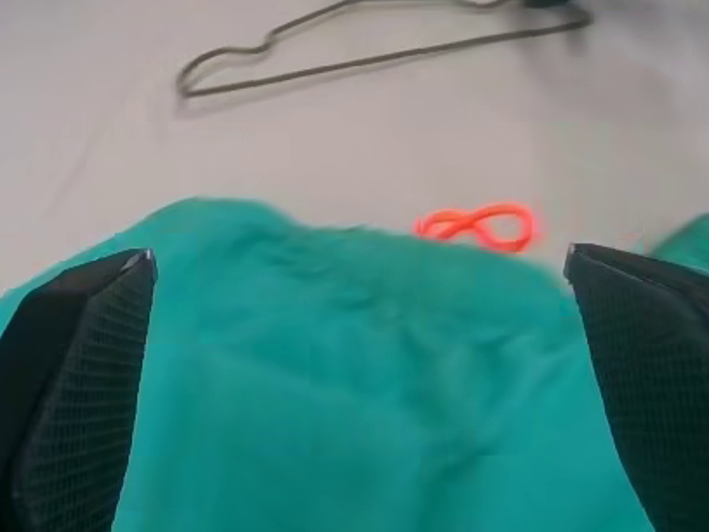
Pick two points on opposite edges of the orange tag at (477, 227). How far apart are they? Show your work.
True span ≈ 6.0 cm
Endpoints: (414, 227), (537, 227)
Span in the image = 537 − 414 = 123 px
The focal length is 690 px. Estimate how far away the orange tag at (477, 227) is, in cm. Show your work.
Depth = focal length × true span ÷ span in the image = 690 × 6.0 ÷ 123 = 33.7 cm
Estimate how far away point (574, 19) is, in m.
0.455
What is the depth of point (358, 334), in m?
0.233
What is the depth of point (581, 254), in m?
0.100
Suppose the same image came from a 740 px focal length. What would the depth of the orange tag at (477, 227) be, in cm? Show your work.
Depth = focal length × true span ÷ span in the image = 740 × 6.0 ÷ 123 = 36.1 cm
